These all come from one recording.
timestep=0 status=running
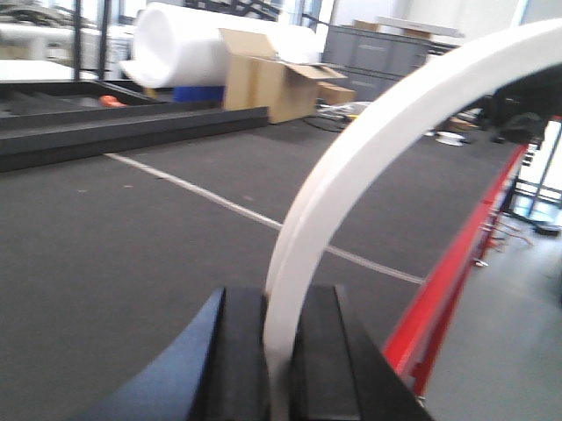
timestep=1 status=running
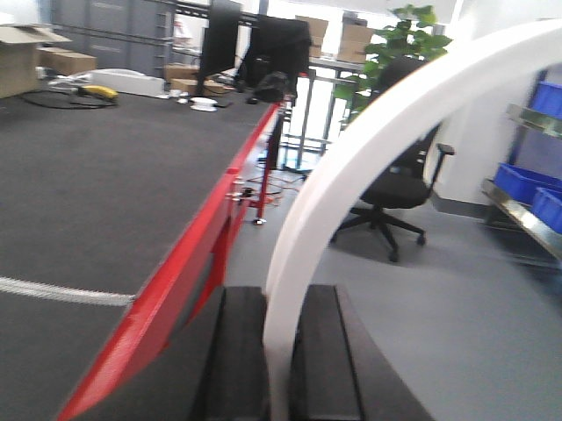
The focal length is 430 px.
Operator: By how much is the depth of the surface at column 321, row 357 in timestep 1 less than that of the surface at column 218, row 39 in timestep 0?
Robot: 179.7 cm.
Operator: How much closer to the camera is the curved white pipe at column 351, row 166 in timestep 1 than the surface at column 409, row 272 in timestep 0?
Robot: 76.1 cm.
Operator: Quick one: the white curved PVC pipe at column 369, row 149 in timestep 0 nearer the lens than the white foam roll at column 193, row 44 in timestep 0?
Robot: Yep.
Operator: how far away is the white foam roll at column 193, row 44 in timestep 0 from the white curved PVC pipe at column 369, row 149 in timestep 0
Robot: About 184.7 cm.
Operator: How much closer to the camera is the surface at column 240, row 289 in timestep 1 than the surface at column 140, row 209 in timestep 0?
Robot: 81.2 cm.
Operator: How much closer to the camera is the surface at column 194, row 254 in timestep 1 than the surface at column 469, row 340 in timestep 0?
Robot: 109.1 cm.
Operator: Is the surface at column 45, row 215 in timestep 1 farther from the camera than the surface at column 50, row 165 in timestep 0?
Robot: Nope.
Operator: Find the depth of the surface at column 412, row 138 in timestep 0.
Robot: About 9.0 cm.
